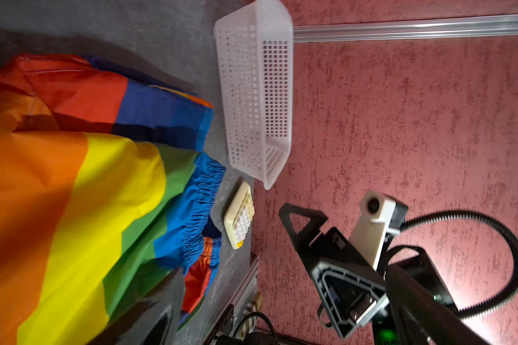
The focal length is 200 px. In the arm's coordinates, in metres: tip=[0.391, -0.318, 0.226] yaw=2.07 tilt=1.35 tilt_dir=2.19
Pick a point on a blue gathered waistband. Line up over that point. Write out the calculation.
Blue gathered waistband: at (198, 208)
Spot straight below the gripper: left of the picture
Error right in the picture ≈ 0.138 m
Error up in the picture ≈ -0.066 m
Picture right, in the arm's axes = (cos(yaw), sin(yaw)) = (cos(2.07), sin(2.07)) = (-0.479, 0.878)
Picture up, in the arm's axes = (-sin(yaw), cos(yaw)) = (-0.878, -0.479)
Move = error right × picture right + error up × picture up = 0.138 × (-0.479, 0.878) + (-0.066) × (-0.878, -0.479) = (-0.008, 0.153) m
Target = tip + move = (0.391, -0.318) + (-0.008, 0.153) = (0.383, -0.165) m
Length of the move = √((-0.008)² + 0.153²) = 0.153 m
Already lined up (within 0.02 m)? 0.153 ≥ 0.02, so no
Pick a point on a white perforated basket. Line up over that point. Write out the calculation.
White perforated basket: at (258, 92)
Spot straight below the gripper: left of the picture
Error right in the picture ≈ 0.292 m
Error up in the picture ≈ 0.067 m
Picture right, in the arm's axes = (cos(yaw), sin(yaw)) = (cos(2.07), sin(2.07)) = (-0.479, 0.878)
Picture up, in the arm's axes = (-sin(yaw), cos(yaw)) = (-0.878, -0.479)
Move = error right × picture right + error up × picture up = 0.292 × (-0.479, 0.878) + 0.067 × (-0.878, -0.479) = (-0.199, 0.224) m
Target = tip + move = (0.391, -0.318) + (-0.199, 0.224) = (0.192, -0.094) m
Length of the move = √((-0.199)² + 0.224²) = 0.300 m
Already lined up (within 0.02 m)? 0.300 ≥ 0.02, so no
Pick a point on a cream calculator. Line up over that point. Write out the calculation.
Cream calculator: at (239, 217)
Spot straight below the gripper: left of the picture
Error right in the picture ≈ 0.334 m
Error up in the picture ≈ -0.214 m
Picture right, in the arm's axes = (cos(yaw), sin(yaw)) = (cos(2.07), sin(2.07)) = (-0.479, 0.878)
Picture up, in the arm's axes = (-sin(yaw), cos(yaw)) = (-0.878, -0.479)
Move = error right × picture right + error up × picture up = 0.334 × (-0.479, 0.878) + (-0.214) × (-0.878, -0.479) = (0.028, 0.396) m
Target = tip + move = (0.391, -0.318) + (0.028, 0.396) = (0.419, 0.078) m
Length of the move = √(0.028² + 0.396²) = 0.397 m
Already lined up (within 0.02 m)? 0.397 ≥ 0.02, so no
